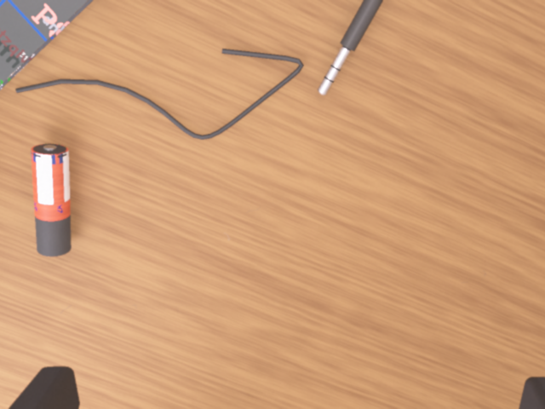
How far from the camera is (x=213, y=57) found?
0.323 metres

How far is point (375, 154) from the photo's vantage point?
33.9cm

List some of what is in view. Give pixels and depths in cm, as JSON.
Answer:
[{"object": "battery", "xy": [51, 198], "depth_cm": 34.4}, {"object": "plug", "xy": [350, 41], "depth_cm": 30.4}]

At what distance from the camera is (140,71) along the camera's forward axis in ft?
1.080

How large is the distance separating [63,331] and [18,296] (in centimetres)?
4.0

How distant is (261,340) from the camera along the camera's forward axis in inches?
15.79

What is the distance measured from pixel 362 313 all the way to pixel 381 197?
8.9 cm

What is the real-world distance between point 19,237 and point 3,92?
0.099m

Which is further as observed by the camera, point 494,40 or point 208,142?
point 208,142

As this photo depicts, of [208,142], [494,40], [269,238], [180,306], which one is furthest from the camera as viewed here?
[180,306]

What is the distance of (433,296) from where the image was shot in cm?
37.7

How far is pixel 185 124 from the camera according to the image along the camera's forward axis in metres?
0.340

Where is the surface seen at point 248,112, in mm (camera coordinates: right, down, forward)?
(-15, -55, 332)

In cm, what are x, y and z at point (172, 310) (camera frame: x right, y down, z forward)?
(-7.1, 7.6, 39.6)

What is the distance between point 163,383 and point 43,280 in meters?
0.118

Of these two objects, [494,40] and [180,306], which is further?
[180,306]

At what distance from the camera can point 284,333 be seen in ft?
1.304

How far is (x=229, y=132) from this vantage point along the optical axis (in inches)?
13.40
